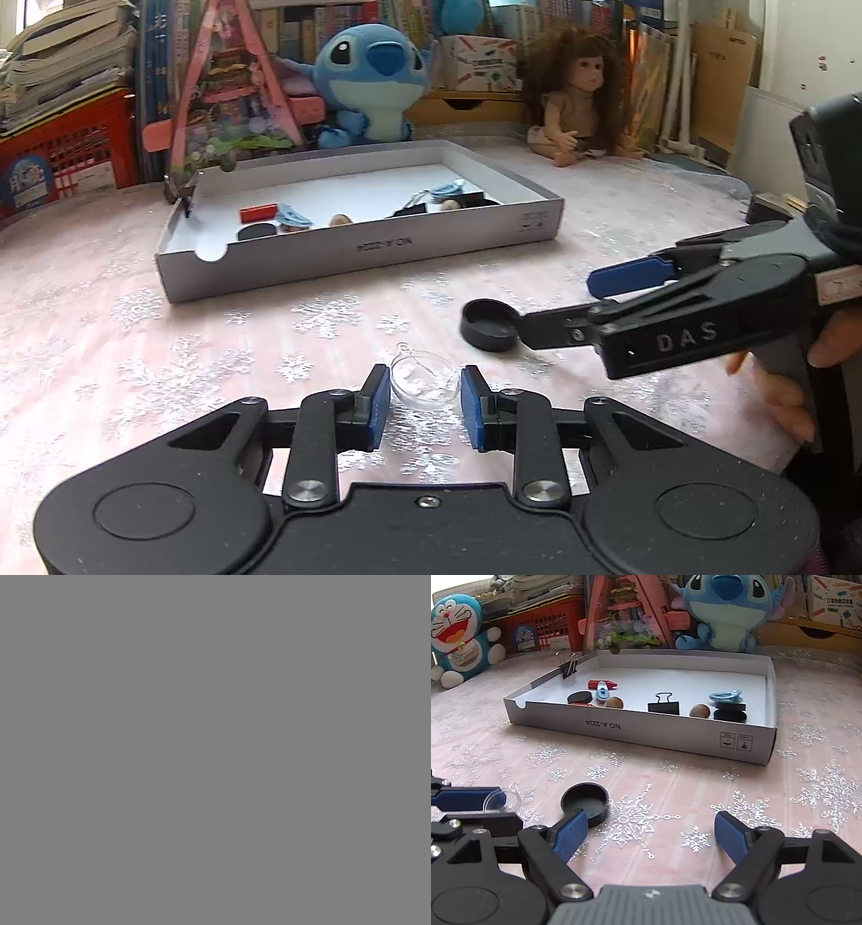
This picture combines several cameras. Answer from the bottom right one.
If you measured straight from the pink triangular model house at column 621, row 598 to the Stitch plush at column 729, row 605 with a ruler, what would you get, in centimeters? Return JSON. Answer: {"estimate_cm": 19.5}
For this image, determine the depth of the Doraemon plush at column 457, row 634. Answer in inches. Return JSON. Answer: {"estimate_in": 20.0}
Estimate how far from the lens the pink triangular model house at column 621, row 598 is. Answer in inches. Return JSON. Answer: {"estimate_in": 16.9}
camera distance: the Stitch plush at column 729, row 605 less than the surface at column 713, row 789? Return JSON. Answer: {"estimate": false}
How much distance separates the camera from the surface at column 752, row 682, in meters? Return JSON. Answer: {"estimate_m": 0.352}
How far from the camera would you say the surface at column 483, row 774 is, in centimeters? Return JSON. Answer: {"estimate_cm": 23.2}
